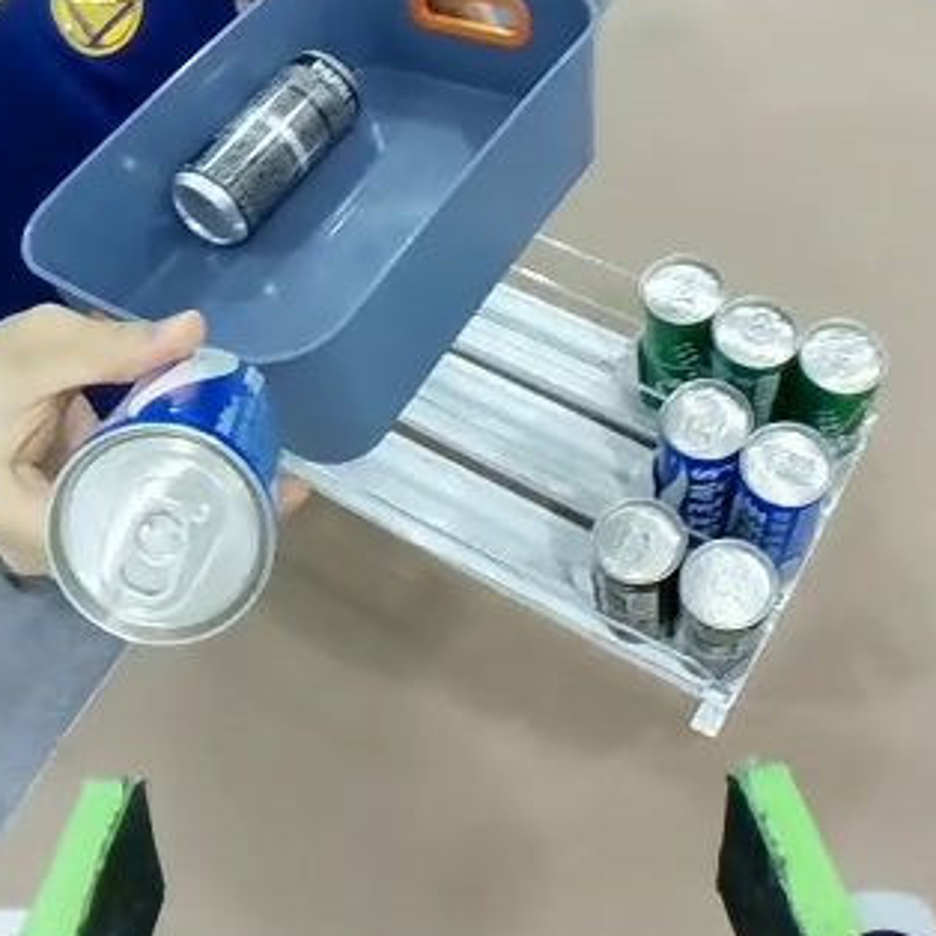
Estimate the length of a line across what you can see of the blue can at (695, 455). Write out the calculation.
Physical size ≈ 4.3 cm
Opposite edges: (660, 446), (735, 465)
Apparent size = √((735 − 660)² + (465 − 446)²) = 77 px
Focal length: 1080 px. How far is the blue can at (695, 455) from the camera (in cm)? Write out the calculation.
Distance from the camera = focal length × physical size / apparent size = 1080 × 4.3 / 77 = 60.3 cm
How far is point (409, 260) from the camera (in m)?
0.468
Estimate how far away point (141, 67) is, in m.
0.659
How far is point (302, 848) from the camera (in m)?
0.655
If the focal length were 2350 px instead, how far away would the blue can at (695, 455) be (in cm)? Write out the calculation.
Distance from the camera = focal length × physical size / apparent size = 2350 × 4.3 / 77 = 131.2 cm
